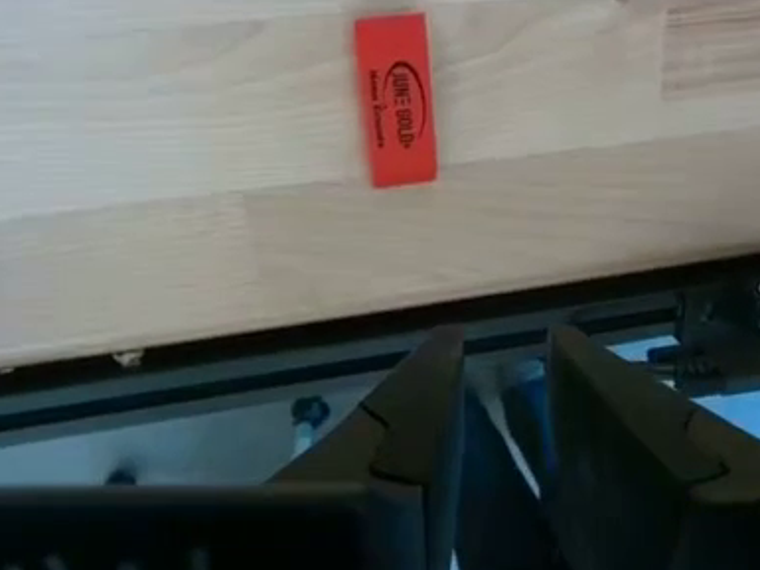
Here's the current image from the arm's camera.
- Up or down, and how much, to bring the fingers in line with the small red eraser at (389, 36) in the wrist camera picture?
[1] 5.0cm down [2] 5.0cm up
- [2]
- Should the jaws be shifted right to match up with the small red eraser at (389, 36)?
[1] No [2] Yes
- [1]
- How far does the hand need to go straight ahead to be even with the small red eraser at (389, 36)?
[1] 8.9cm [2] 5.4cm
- [1]
